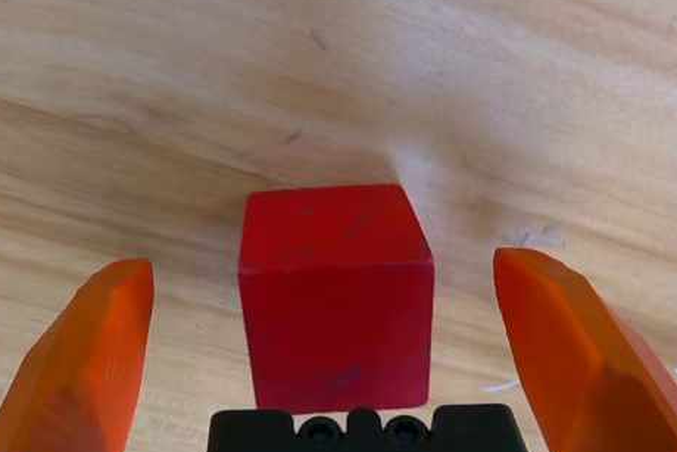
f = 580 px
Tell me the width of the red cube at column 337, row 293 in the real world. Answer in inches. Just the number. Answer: 1.5
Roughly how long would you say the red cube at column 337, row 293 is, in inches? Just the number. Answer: 2.1
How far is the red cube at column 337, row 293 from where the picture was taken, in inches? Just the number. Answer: 4.5
